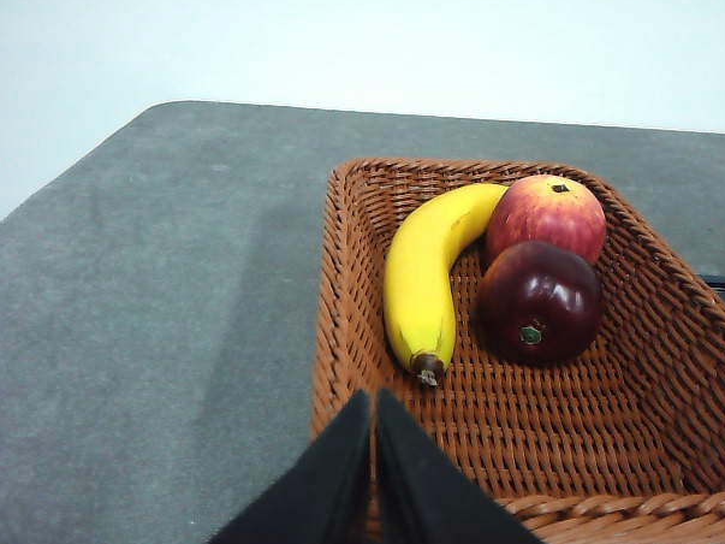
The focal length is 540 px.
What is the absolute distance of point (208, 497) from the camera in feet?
0.750

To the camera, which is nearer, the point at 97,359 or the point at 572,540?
the point at 572,540

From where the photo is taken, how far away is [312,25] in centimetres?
63.9

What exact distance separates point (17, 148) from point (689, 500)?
815 millimetres

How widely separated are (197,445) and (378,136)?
0.448 m

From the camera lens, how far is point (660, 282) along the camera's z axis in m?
0.289

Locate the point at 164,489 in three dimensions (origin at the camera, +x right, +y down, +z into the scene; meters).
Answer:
(-0.083, 0.091, 0.231)

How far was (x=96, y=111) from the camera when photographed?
0.698 meters

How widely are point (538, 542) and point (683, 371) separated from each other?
228 millimetres

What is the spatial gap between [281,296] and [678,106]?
0.599 metres

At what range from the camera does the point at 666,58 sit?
2.124 ft

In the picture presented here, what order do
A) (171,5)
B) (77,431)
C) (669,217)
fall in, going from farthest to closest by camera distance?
(171,5) > (669,217) > (77,431)

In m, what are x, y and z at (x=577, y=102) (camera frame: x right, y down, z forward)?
(0.269, -0.212, 0.682)

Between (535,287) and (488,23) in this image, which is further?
(488,23)

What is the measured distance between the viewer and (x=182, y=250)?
0.391 meters

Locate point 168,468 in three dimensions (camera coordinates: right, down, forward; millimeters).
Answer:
(-84, 85, 240)

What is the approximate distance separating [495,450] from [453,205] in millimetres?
163

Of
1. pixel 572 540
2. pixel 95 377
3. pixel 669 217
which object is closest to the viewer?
pixel 572 540

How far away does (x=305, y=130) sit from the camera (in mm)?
625

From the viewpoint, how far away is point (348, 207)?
0.330 metres

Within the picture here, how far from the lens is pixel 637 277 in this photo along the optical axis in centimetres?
30.6

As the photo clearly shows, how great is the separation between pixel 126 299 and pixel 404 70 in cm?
45.9

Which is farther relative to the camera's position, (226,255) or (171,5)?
(171,5)
